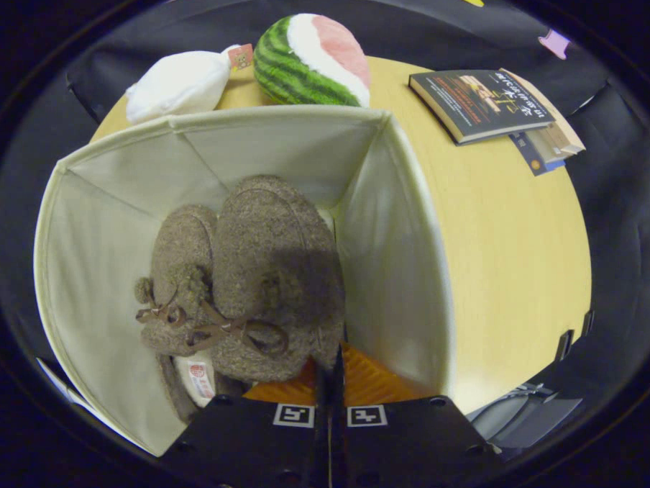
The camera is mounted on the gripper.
**Guess how far point (154, 219) is from the lens. In inches, please. Use a full sentence.**
From the lens, point (154, 219) is about 6.6 inches away.

**Point (437, 140) to point (465, 265), how far (inches)? Use a full sentence.**
The segment joining point (437, 140) and point (465, 265) has a length of 8.6 inches.

**is point (244, 135) behind point (465, 265) depth-wise**
Nope.

